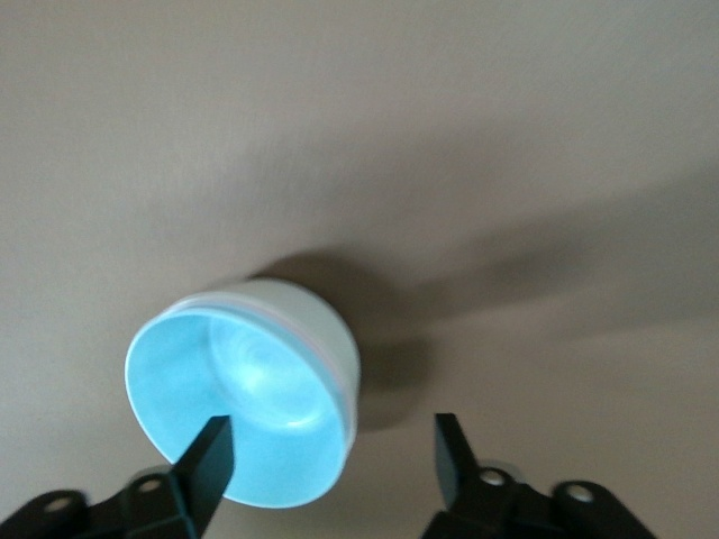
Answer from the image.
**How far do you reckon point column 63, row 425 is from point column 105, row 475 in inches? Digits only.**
2

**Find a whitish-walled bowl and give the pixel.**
column 333, row 337

